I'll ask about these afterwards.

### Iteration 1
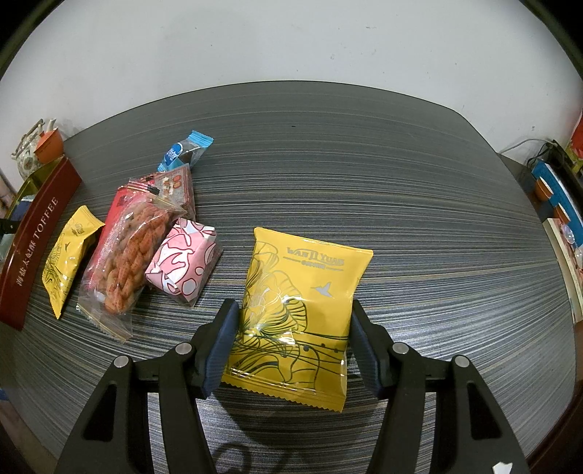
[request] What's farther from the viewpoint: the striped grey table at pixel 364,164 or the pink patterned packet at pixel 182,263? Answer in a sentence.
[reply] Of the striped grey table at pixel 364,164 and the pink patterned packet at pixel 182,263, the one with the larger depth is the striped grey table.
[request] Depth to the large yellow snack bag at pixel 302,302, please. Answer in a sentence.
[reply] The range from the camera to the large yellow snack bag at pixel 302,302 is 4.0 in.

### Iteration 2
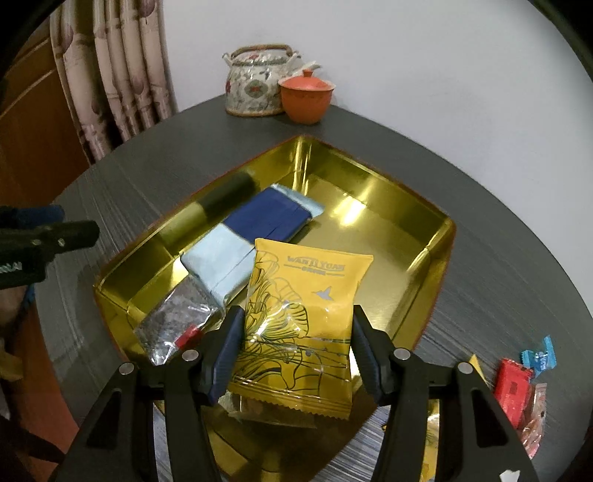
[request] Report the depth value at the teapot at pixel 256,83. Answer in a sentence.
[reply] The depth of the teapot at pixel 256,83 is 11.4 in.
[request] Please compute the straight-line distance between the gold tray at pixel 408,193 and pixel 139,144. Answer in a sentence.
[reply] The direct distance between the gold tray at pixel 408,193 and pixel 139,144 works out to 16.1 in.
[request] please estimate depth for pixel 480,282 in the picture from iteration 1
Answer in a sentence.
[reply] Pixel 480,282 in the picture from iteration 1 lies at roughly 5.2 in from the camera.
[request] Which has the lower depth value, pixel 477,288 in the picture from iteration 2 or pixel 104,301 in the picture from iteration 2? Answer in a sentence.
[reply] Comparing pixel 477,288 in the picture from iteration 2 and pixel 104,301 in the picture from iteration 2, the smaller distance from the camera belongs to pixel 104,301 in the picture from iteration 2.
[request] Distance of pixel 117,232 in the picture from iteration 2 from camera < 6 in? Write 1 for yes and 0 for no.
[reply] 0
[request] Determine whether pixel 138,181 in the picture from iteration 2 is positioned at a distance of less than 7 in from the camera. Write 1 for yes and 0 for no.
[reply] 0
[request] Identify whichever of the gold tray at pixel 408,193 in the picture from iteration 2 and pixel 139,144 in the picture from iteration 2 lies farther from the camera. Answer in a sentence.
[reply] Between the gold tray at pixel 408,193 in the picture from iteration 2 and pixel 139,144 in the picture from iteration 2, the object deeper in the scene is pixel 139,144 in the picture from iteration 2.
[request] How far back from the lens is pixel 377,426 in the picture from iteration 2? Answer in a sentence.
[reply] The camera is separated from pixel 377,426 in the picture from iteration 2 by 4.7 in.
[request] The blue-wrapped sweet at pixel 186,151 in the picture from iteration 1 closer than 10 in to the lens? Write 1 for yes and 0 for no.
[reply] 1
